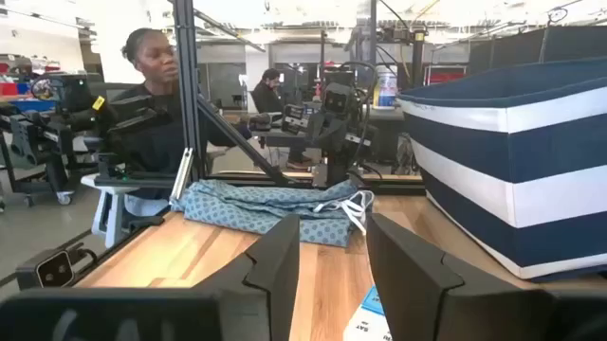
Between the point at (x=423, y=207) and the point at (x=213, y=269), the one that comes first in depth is the point at (x=213, y=269).
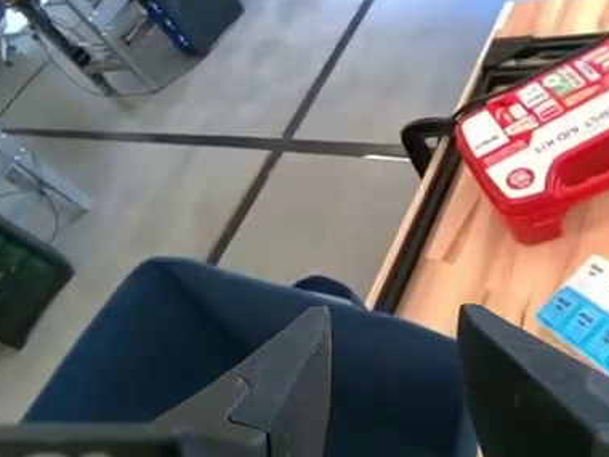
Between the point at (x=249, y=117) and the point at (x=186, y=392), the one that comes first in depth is the point at (x=186, y=392).
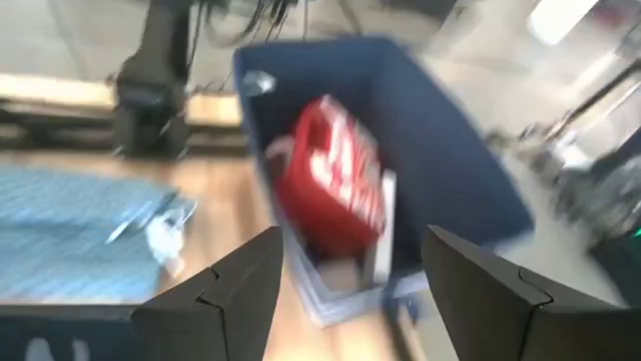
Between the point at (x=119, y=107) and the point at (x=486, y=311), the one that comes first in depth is the point at (x=486, y=311).
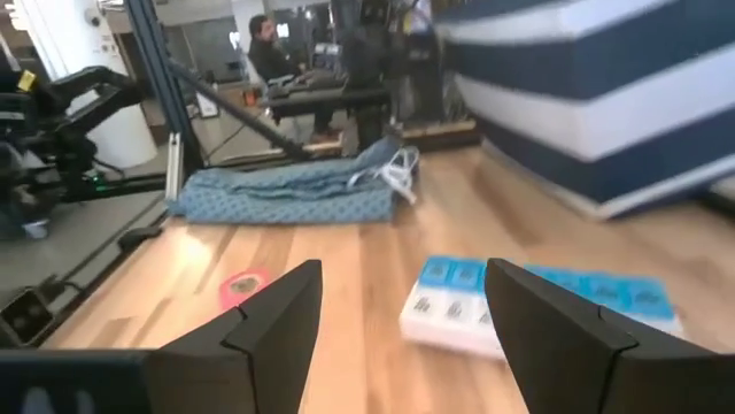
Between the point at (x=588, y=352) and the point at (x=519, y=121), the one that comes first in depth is the point at (x=588, y=352).
